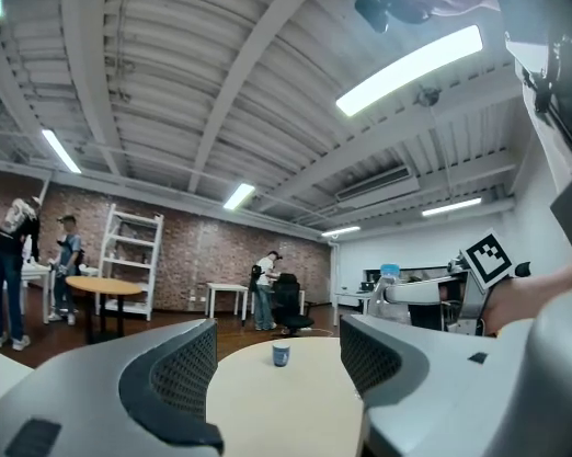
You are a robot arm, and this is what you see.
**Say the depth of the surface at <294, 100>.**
Estimated at 1.68m.

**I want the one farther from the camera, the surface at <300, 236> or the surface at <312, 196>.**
Farther: the surface at <300, 236>

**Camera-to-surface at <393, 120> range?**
Maybe 1.68m.

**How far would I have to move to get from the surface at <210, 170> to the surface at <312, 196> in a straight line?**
Looks like 2.43m.

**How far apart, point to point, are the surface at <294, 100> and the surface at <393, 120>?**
Around 1.25m.

